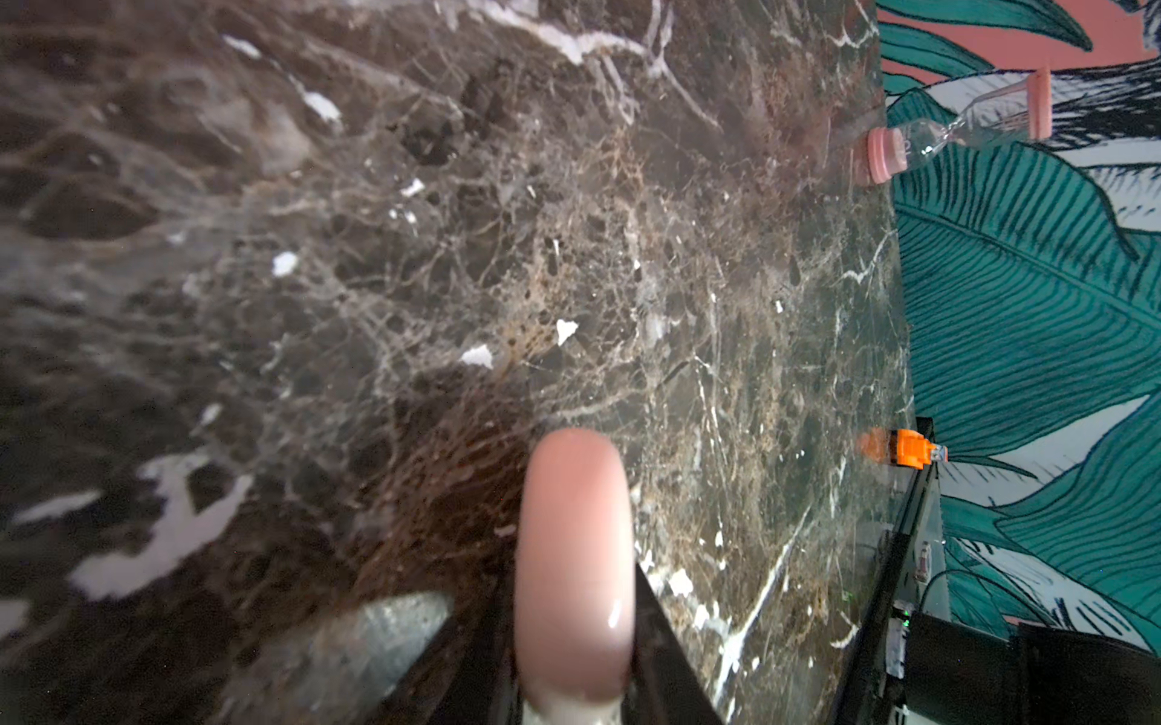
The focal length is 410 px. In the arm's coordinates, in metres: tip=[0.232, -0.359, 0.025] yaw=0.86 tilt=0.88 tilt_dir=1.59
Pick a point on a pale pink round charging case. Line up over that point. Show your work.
Pale pink round charging case: at (571, 565)
Spot straight below the gripper: (529, 565)
Error right in the picture ≈ -0.021 m (as if seen from straight overhead; perspective puts the point's pixel right of the landing spot)
Error up in the picture ≈ 0.016 m
Picture right, in the arm's axes = (cos(yaw), sin(yaw)) = (cos(0.86), sin(0.86)) = (0.652, 0.758)
Picture up, in the arm's axes = (-sin(yaw), cos(yaw)) = (-0.758, 0.652)
Move = error right * picture right + error up * picture up = -0.021 * (0.652, 0.758) + 0.016 * (-0.758, 0.652) = (-0.026, -0.005) m
Target = tip + move = (0.232, -0.359) + (-0.026, -0.005) = (0.206, -0.364) m
Distance to move = sqrt((-0.026)^2 + (-0.005)^2) = 0.026 m
Lined up before moving (within 0.02 m)? 0.026 >= 0.02, so no
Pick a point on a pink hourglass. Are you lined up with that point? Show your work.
Pink hourglass: at (923, 142)
Spot straight below the gripper: (529, 565)
Error right in the picture ≈ 0.362 m
Error up in the picture ≈ 0.223 m
Picture right, in the arm's axes = (cos(yaw), sin(yaw)) = (cos(0.86), sin(0.86)) = (0.652, 0.758)
Picture up, in the arm's axes = (-sin(yaw), cos(yaw)) = (-0.758, 0.652)
Move = error right * picture right + error up * picture up = 0.362 * (0.652, 0.758) + 0.223 * (-0.758, 0.652) = (0.067, 0.420) m
Target = tip + move = (0.232, -0.359) + (0.067, 0.420) = (0.299, 0.061) m
Distance to move = sqrt(0.067^2 + 0.420^2) = 0.425 m
Lined up (within 0.02 m)? 0.425 >= 0.02, so no
